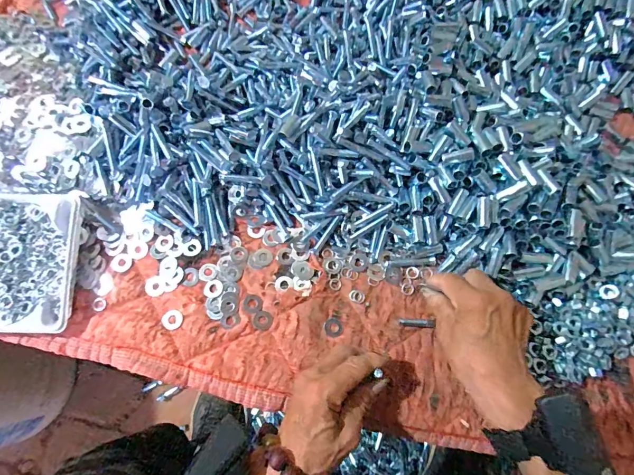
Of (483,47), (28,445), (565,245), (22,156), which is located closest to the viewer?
(565,245)

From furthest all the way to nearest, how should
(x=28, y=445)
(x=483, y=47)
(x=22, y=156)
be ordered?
(x=28, y=445)
(x=483, y=47)
(x=22, y=156)

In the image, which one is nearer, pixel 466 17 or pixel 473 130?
pixel 473 130

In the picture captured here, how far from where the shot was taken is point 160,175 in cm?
42.1

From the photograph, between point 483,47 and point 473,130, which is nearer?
point 473,130

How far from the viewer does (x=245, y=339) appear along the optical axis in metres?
0.404

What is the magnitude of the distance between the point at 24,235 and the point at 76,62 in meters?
0.227

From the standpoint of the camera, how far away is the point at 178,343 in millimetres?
398

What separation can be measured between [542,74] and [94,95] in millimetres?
578

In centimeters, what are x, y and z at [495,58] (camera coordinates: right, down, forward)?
(24.3, -24.3, 49.3)

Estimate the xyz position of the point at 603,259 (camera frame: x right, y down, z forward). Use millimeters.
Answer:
(319, 25, 405)

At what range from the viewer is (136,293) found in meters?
0.416

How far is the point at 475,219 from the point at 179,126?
358 millimetres

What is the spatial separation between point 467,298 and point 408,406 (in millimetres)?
142

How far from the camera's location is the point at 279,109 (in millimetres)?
453

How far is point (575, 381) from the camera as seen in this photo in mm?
392

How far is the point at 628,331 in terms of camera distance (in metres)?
0.412

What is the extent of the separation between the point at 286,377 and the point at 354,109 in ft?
1.018

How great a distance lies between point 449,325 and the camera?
0.360 m

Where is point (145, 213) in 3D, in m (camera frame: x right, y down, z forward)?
(-0.206, -0.029, 0.435)

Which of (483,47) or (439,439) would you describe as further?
(483,47)

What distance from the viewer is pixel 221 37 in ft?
1.664
